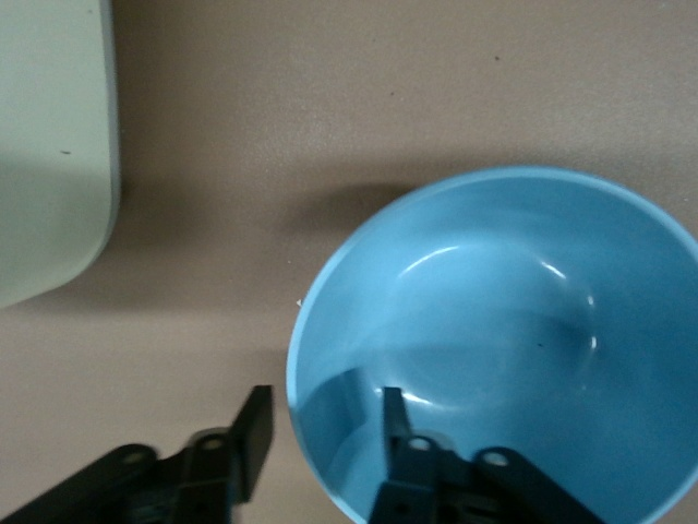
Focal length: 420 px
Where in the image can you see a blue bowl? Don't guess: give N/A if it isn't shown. (513,329)
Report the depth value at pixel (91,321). About 18.5 cm.
